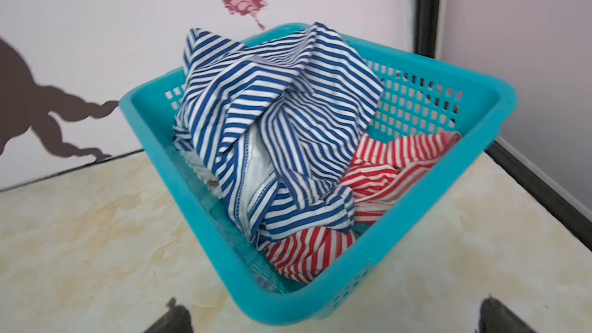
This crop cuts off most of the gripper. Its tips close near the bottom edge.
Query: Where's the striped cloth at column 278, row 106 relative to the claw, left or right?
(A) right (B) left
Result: B
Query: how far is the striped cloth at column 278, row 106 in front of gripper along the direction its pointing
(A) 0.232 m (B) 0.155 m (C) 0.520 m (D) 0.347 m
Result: A
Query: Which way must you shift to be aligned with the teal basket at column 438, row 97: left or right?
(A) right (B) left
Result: A
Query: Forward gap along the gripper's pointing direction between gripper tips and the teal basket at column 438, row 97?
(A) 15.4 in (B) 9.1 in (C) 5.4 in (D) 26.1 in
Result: B
